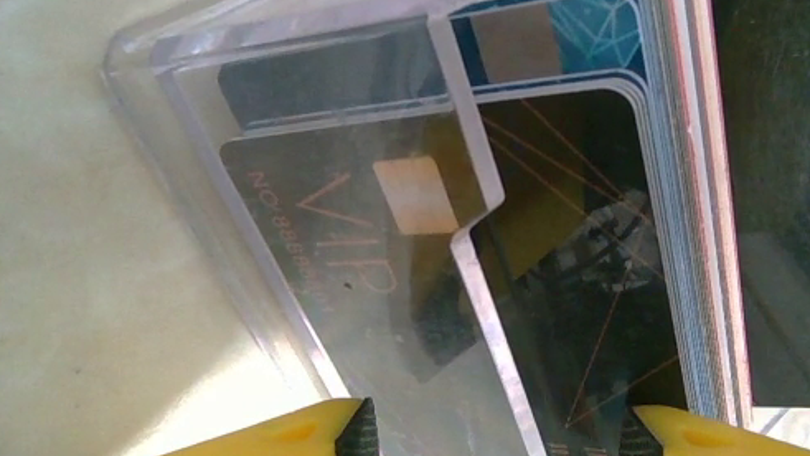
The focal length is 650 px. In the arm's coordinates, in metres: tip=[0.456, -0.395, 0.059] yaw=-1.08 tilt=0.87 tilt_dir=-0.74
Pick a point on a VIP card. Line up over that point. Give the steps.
VIP card: pixel (334, 265)
Where the gripper would land: (501, 432)
Offset right in the picture ≈ -0.015 m
Offset up in the picture ≈ 0.024 m
Picture right, in the arm's axes = (cos(yaw), sin(yaw)) = (cos(-1.08), sin(-1.08)) = (0.471, -0.882)
Picture up, in the arm's axes = (-sin(yaw), cos(yaw)) = (0.882, 0.471)
Move = offset right × picture right + offset up × picture up = -0.015 × (0.471, -0.882) + 0.024 × (0.882, 0.471) = (0.014, 0.025) m
Goal = tip + move = (0.456, -0.395) + (0.014, 0.025) = (0.470, -0.370) m
Distance to move = √(0.014² + 0.025²) = 0.029 m
Already lined up (within 0.02 m)? 0.029 ≥ 0.02, so no
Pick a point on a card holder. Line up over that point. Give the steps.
Card holder: pixel (310, 109)
Where the gripper would land: (501, 432)
Offset right in the picture ≈ -0.021 m
Offset up in the picture ≈ 0.046 m
Picture right, in the arm's axes = (cos(yaw), sin(yaw)) = (cos(-1.08), sin(-1.08)) = (0.471, -0.882)
Picture up, in the arm's axes = (-sin(yaw), cos(yaw)) = (0.882, 0.471)
Move = offset right × picture right + offset up × picture up = -0.021 × (0.471, -0.882) + 0.046 × (0.882, 0.471) = (0.031, 0.040) m
Goal = tip + move = (0.456, -0.395) + (0.031, 0.040) = (0.487, -0.355) m
Distance to move = √(0.031² + 0.040²) = 0.051 m
Already lined up (within 0.02 m)? 0.051 ≥ 0.02, so no
